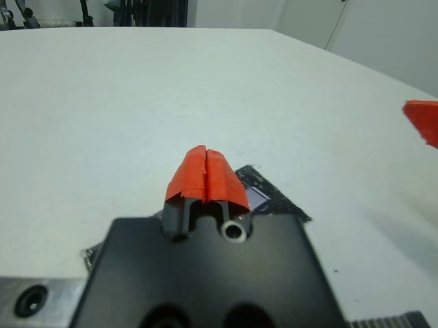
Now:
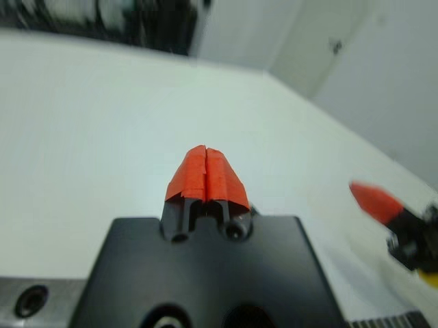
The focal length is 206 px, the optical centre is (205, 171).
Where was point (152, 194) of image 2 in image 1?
[90, 170]
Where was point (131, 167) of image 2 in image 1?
[64, 137]
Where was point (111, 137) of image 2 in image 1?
[44, 103]
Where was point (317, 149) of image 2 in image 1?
[338, 91]
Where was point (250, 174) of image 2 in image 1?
[247, 128]
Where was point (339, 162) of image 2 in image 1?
[368, 102]
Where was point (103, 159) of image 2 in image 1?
[24, 131]
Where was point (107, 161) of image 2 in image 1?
[29, 133]
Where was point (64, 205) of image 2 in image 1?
out of view
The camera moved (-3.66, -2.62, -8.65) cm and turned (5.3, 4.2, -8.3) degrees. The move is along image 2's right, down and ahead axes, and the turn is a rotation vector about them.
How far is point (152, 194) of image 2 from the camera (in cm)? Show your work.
Same point in image 1: (90, 170)
Lens distortion: small
Corrected for the turn = (90, 170) rotated by (-5.3, -4.2, 8.3) degrees = (69, 171)
Shift in x = 69 - 152 = -83 px
Pixels from centre = 69 - 205 = -136 px
Depth = (focal length · move right - pixels from centre · move ahead) / shift = (206 · (-3.66) - (-136) · (-8.65)) / (-83) = (-753.96 - 1176.4) / (-83) = -1930.36 / (-83) = 23.3 cm
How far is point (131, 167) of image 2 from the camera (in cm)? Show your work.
Same point in image 1: (64, 137)
Lens distortion: small
Corrected for the turn = (64, 137) rotated by (-5.3, -4.2, 8.3) degrees = (49, 133)
Shift in x = 49 - 131 = -82 px
Pixels from centre = 49 - 205 = -156 px
Depth = (focal length · move right - pixels from centre · move ahead) / shift = (206 · (-3.66) - (-156) · (-8.65)) / (-82) = (-753.96 - 1349.4) / (-82) = -2103.36 / (-82) = 25.7 cm
